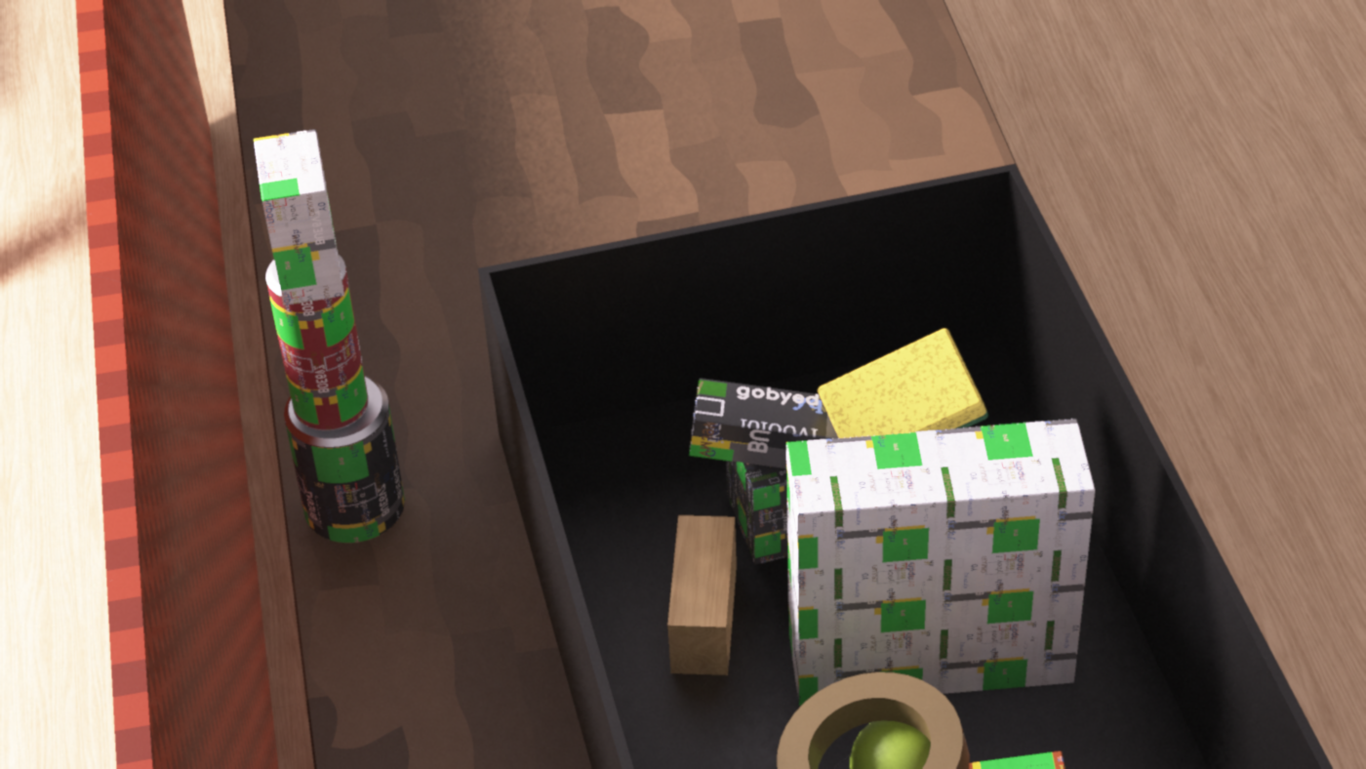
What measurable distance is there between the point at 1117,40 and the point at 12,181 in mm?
1361

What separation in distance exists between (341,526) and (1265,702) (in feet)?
2.209

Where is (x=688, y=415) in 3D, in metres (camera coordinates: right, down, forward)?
(0.004, 0.023, 1.988)

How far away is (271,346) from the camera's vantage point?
81.18 inches

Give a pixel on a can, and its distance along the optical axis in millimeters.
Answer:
[348, 472], 1857 millimeters

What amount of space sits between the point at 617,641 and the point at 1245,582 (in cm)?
101.9

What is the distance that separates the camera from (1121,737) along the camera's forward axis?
176.3 centimetres

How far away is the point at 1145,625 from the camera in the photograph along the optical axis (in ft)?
5.957

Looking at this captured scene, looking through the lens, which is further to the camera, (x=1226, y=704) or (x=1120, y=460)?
(x=1120, y=460)

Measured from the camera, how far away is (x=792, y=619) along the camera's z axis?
1783mm

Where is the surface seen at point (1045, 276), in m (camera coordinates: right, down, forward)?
(0.259, -0.077, 1.882)

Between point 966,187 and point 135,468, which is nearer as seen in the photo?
point 135,468

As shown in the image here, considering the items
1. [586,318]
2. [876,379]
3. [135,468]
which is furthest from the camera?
[586,318]

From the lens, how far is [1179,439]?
2792 millimetres

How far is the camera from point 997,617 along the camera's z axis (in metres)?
1.740

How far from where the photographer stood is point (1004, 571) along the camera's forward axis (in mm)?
1707

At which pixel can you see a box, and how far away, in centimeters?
(939,555), 169.1 centimeters

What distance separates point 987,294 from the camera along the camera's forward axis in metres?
2.002

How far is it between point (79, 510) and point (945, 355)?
129.9 centimetres
